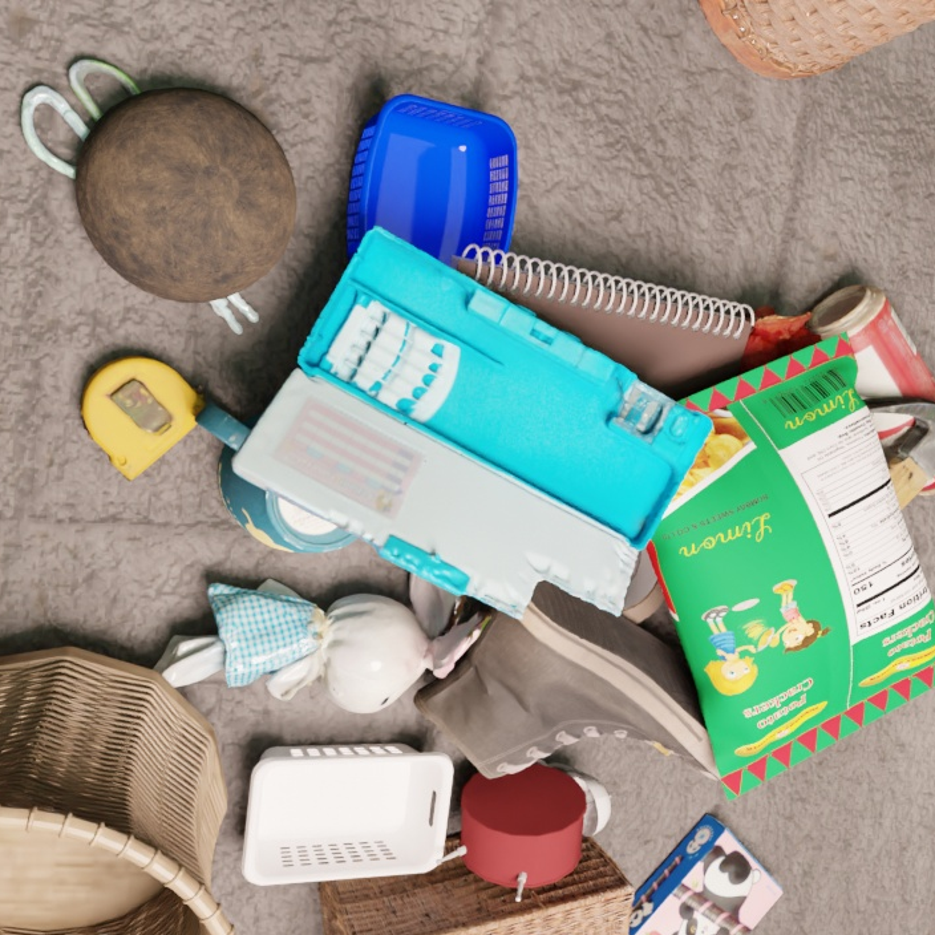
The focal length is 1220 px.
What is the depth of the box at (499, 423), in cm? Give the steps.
Opposite edges: (302, 347), (651, 541)
Real size across the line of sight: about 22.6 cm
Size in the image = sqrt((651 - 302)^2 + (541 - 347)^2) = 399 px
Distance from the camera = focal length * real size / size in the image = 1220 * 22.6 / 399 = 69.1 cm
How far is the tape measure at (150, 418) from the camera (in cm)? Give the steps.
Opposite edges: (96, 443), (179, 373)
Real size across the line of sight: about 6.3 cm
Size in the image = sqrt((179 - 96)^2 + (443 - 373)^2) = 109 px
Distance from the camera = focal length * real size / size in the image = 1220 * 6.3 / 109 = 70.5 cm
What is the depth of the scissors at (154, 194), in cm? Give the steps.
Opposite edges: (21, 110), (290, 238)
Real size across the line of sight: about 17.3 cm
Size in the image = sqrt((290 - 21)^2 + (238 - 110)^2) = 298 px
Distance from the camera = focal length * real size / size in the image = 1220 * 17.3 / 298 = 70.8 cm
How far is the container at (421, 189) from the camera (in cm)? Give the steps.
Opposite edges: (349, 182), (517, 182)
Real size across the line of sight: about 10.3 cm
Size in the image = 517 - 349 = 168 px
Distance from the camera = focal length * real size / size in the image = 1220 * 10.3 / 168 = 74.8 cm
